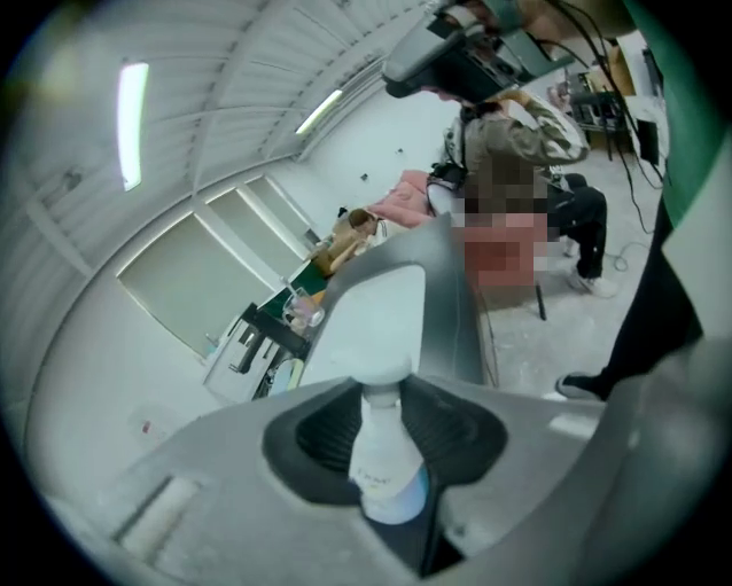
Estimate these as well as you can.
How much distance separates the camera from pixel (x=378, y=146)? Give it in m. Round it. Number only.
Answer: 3.39
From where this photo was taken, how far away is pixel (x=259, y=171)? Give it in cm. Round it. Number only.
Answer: 298
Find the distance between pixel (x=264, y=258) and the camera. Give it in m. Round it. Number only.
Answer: 2.86
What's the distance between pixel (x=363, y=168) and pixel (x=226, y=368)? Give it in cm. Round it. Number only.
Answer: 487
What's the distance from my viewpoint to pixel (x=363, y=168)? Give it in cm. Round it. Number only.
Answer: 386
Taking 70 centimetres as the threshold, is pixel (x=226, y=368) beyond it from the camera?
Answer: Yep.
